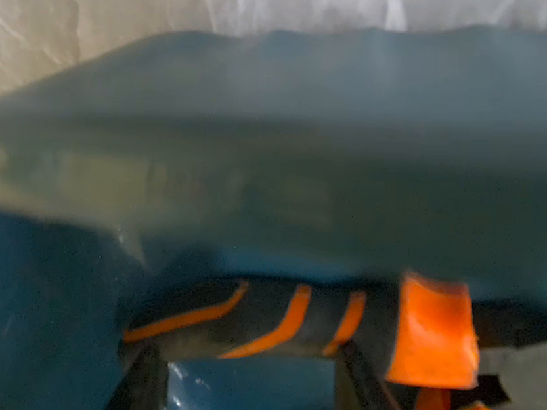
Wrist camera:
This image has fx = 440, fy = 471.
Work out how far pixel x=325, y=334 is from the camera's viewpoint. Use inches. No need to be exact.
Its depth is about 4 inches.
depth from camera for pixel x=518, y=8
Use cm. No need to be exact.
Its depth is about 7 centimetres.
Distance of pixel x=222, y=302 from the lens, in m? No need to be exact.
Roughly 0.11 metres from the viewpoint.
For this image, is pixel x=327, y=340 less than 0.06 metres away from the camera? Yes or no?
No.
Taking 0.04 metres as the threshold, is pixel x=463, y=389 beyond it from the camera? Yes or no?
Yes.
